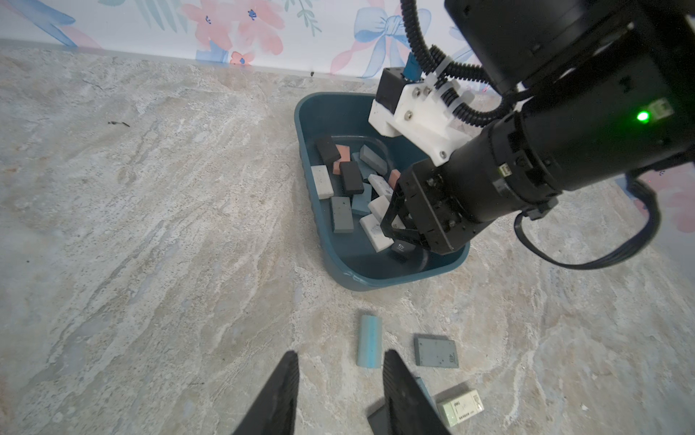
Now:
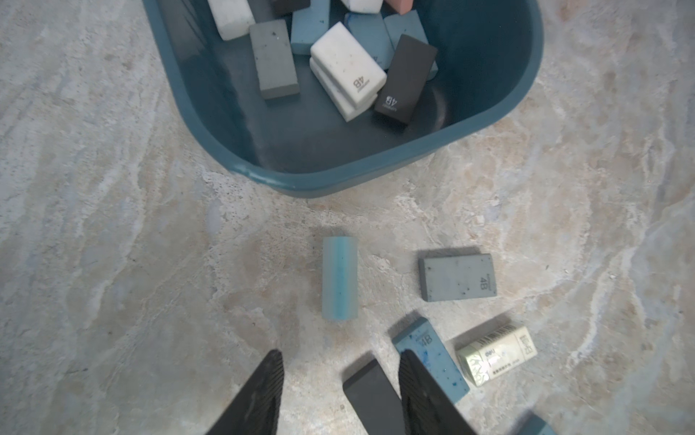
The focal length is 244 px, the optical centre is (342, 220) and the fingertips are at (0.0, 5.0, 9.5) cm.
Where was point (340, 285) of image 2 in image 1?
[372, 345]
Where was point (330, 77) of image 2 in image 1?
[371, 228]
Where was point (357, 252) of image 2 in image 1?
[381, 326]
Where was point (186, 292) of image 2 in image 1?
[275, 339]
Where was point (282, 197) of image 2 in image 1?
[338, 288]
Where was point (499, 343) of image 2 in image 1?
[461, 398]
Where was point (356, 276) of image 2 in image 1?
[380, 341]
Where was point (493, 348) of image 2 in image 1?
[458, 401]
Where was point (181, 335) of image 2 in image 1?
[268, 367]
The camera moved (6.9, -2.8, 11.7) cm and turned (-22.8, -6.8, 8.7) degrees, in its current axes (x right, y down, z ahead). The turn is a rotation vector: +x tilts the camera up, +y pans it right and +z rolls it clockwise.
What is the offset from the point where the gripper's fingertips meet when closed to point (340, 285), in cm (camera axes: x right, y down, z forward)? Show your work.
Same point in image 1: (372, 345)
Lens distortion: small
Without the rotation = (372, 345) rotated by (22.8, 6.8, -8.7) degrees = (408, 233)
Disparity in x = 408 - 340 = 68 px
Pixels from centre = 408 - 342 = 66 px
Depth = (focal length · move right - pixels from centre · move ahead) / disparity = (244 · 6.9 - 66 · 11.7) / 68 = (1683.6 - 772.2) / 68 = 911.4 / 68 = 13.4 cm
Right of the camera ≈ -0.1 cm
Down from the camera ≈ 3.3 cm
Offset = (right, down, depth) - fingertips = (-0.1, 3.3, 13.4) - (0.0, 5.0, 9.5) = (-0.1, -1.7, 3.9) cm
Would closing now pinch that exact spot? no
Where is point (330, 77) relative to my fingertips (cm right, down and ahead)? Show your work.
Same point in image 1: (371, 228)
Lens distortion: small
Without the rotation = (371, 228) rotated by (22.8, 6.8, -8.7) degrees = (398, 118)
Disparity in x = 398 - 330 = 68 px
Pixels from centre = 398 - 342 = 56 px
Depth = (focal length · move right - pixels from centre · move ahead) / disparity = (244 · 6.9 - 56 · 11.7) / 68 = (1683.6 - 655.2) / 68 = 1028.4 / 68 = 15.1 cm
Right of the camera ≈ -0.8 cm
Down from the camera ≈ -8.4 cm
Offset = (right, down, depth) - fingertips = (-0.8, -8.4, 15.1) - (0.0, 5.0, 9.5) = (-0.8, -13.4, 5.6) cm
Would closing now pinch that exact spot? no
